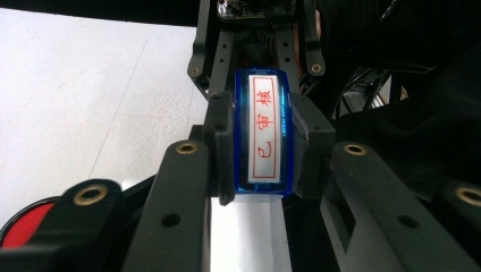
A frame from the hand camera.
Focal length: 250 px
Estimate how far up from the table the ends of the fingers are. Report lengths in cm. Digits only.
15.9
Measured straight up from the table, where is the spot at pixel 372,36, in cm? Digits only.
9.9
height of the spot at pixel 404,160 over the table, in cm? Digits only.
2.2
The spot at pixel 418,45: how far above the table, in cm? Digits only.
9.4
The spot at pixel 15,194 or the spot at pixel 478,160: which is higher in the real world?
spot at pixel 478,160
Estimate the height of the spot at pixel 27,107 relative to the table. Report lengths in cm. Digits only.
0.0
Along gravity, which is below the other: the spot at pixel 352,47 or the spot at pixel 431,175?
spot at pixel 431,175
